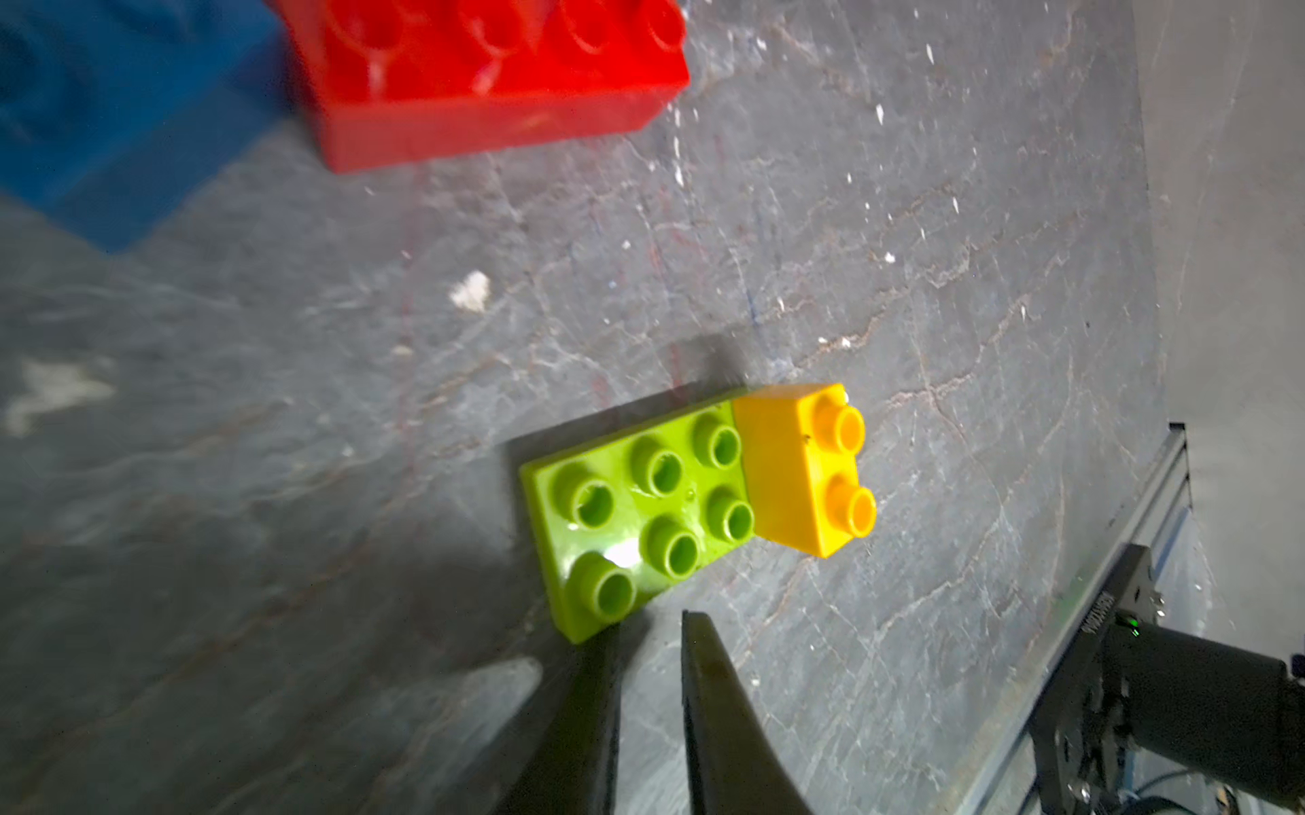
Question: An arrow in the image starts at the blue brick @ (143, 89) and ends at the yellow brick @ (799, 426). Ignoring vertical movement, which way does it point, left or right?
Answer: Right

Question: If arms enter from the left and right edges of the photo and the nearer arm always does the grasp, should the left arm take the blue brick @ (143, 89)?
Answer: Yes

Question: Is it correct to say that the blue brick @ (143, 89) sits nearer to the camera than the lime green brick @ (641, 507)?
Answer: Yes

Question: If you slide a sheet of paper down over the printed photo from its top edge, which of the yellow brick @ (799, 426) or the blue brick @ (143, 89) gets hidden first?
Answer: The blue brick

Question: Does the lime green brick @ (641, 507) fall short of being as close to the camera as the blue brick @ (143, 89)?
Answer: Yes

